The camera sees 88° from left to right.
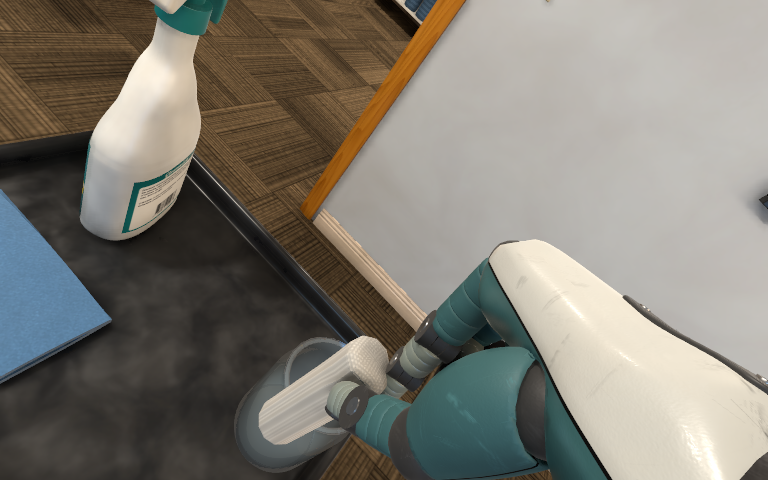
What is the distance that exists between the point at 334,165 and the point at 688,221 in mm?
1134

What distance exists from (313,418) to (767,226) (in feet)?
4.198

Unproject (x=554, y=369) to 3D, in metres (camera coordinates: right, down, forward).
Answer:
(0.036, 0.027, 0.085)

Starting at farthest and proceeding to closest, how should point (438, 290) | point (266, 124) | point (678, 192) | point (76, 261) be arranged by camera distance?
point (266, 124)
point (438, 290)
point (678, 192)
point (76, 261)

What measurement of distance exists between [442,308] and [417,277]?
1.431m

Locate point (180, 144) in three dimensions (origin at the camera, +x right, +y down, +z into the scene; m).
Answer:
(-0.174, -0.082, 0.343)

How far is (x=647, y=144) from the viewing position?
1052 mm

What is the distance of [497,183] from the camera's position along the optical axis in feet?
4.206

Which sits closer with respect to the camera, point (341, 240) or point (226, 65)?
point (341, 240)

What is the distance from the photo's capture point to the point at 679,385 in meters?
0.067

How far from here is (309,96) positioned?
7.652ft

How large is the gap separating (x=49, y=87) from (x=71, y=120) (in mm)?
160

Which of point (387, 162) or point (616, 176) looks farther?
point (387, 162)

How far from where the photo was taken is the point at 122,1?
6.207 feet

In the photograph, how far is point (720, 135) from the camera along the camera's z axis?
975 millimetres

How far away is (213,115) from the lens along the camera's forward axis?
5.813 feet

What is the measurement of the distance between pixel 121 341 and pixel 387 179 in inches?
47.35

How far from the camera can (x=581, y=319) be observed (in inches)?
3.54

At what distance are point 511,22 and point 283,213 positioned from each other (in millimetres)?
1062

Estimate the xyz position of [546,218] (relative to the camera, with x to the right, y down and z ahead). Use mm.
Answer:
(507, -67, 1251)

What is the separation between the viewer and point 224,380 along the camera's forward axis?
1.172 ft

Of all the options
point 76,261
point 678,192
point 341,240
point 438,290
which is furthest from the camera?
point 341,240

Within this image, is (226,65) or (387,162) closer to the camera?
(387,162)
